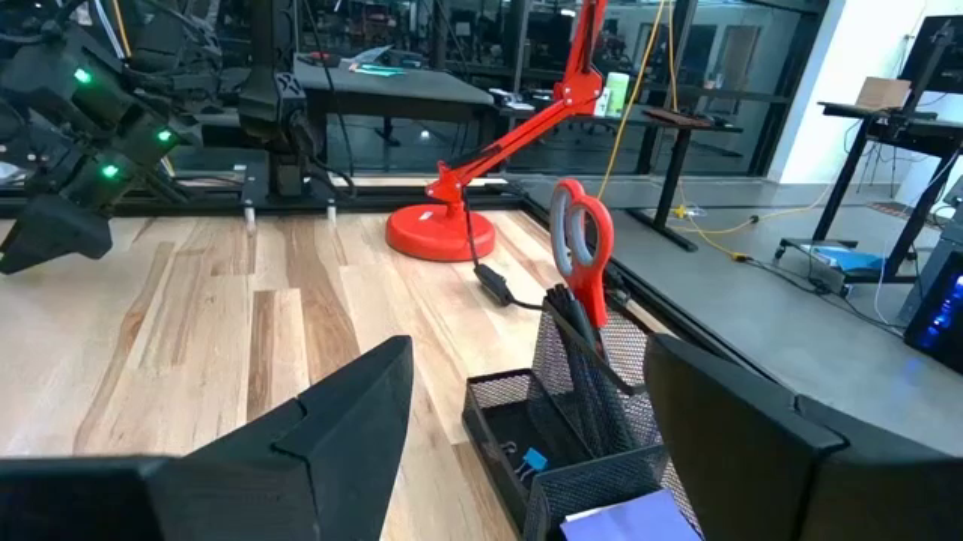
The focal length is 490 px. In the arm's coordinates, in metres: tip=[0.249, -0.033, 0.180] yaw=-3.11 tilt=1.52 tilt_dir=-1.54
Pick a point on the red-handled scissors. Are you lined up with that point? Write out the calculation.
Red-handled scissors: at (581, 248)
Where the gripper would land if lowered straight down: below the image
Error right in the image ≈ 0.058 m
Error up in the image ≈ 0.232 m
Image right, in the arm's axes = (cos(yaw), sin(yaw)) = (cos(-3.11), sin(-3.11)) = (-1.000, -0.032)
Image up, in the arm's axes = (-sin(yaw), cos(yaw)) = (0.032, -1.000)
Move = error right × image right + error up × image up = 0.058 × (-1.000, -0.032) + 0.232 × (0.032, -1.000) = (-0.051, -0.234) m
Goal = tip + move = (0.249, -0.033) + (-0.051, -0.234) = (0.198, -0.267) m
Distance to move = √((-0.051)² + (-0.234)²) = 0.239 m
Lined up (within 0.02 m)? 0.239 ≥ 0.02, so no
